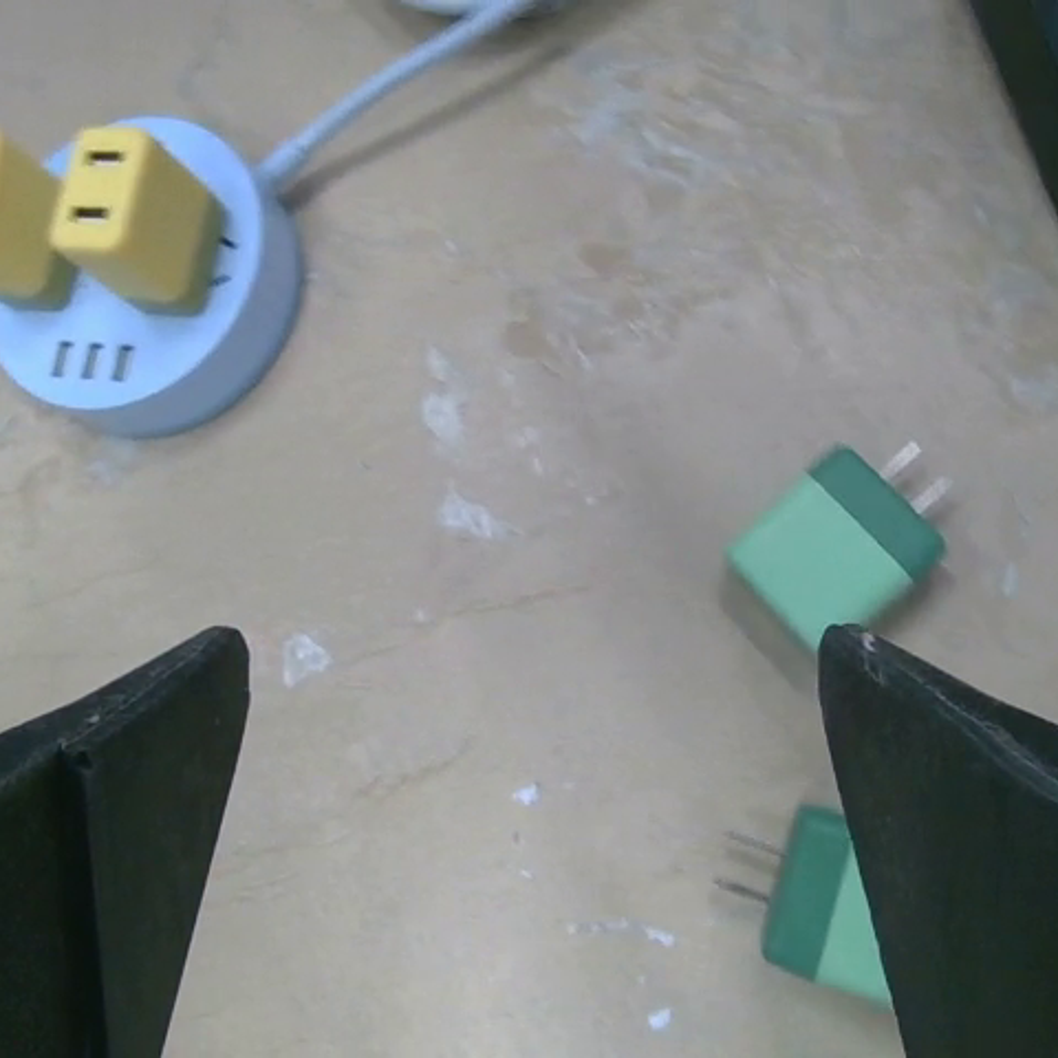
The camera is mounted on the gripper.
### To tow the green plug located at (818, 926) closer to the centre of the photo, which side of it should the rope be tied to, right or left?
left

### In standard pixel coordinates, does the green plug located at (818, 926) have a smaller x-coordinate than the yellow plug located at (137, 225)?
no

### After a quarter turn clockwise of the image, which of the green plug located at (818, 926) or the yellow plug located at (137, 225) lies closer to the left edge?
the green plug

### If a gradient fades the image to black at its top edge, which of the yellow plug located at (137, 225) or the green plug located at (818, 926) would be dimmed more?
the yellow plug

